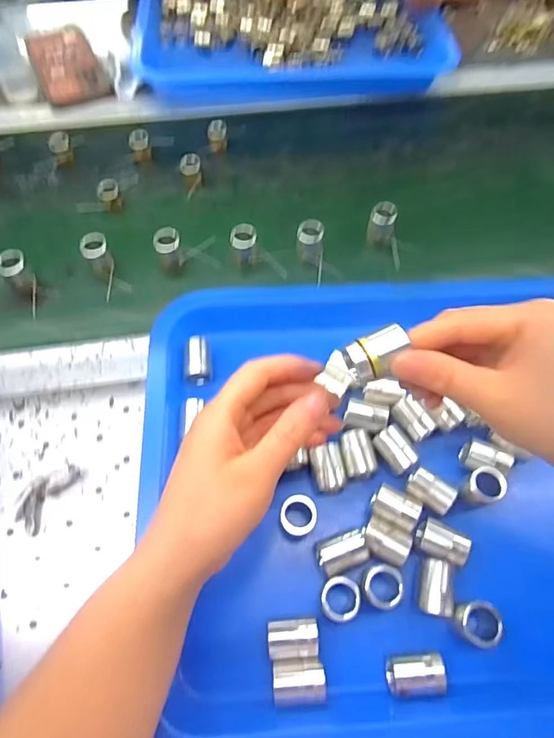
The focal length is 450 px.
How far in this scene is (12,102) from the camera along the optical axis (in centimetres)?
51.9

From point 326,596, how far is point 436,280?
297 mm

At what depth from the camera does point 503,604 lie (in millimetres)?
332

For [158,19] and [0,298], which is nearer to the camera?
[0,298]

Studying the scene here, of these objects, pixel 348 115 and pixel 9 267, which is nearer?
pixel 9 267

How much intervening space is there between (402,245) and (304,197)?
0.375 ft

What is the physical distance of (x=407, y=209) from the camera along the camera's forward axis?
46.2 centimetres

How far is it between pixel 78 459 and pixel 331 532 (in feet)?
0.629

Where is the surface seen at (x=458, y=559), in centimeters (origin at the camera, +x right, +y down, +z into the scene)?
(11.6, 12.2, 28.7)

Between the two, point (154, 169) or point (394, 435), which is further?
point (154, 169)

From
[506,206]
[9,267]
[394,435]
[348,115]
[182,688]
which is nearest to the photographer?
[182,688]

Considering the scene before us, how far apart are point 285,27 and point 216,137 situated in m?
0.213

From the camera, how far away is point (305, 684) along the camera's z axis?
25.4 cm

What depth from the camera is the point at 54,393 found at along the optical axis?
0.354 meters

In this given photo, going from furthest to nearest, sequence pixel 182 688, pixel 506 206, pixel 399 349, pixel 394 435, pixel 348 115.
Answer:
1. pixel 348 115
2. pixel 506 206
3. pixel 394 435
4. pixel 182 688
5. pixel 399 349

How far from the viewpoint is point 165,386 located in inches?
12.79

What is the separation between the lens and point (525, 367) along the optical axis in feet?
0.670

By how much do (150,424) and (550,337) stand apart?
0.797 feet

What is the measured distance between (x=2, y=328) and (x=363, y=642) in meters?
0.370

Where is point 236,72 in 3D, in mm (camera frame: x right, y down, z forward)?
(-49, -354, 536)

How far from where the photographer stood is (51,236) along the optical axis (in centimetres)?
43.8

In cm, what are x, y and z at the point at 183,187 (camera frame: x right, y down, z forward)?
(-9.8, -18.9, 46.8)

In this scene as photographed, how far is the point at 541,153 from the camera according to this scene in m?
0.502
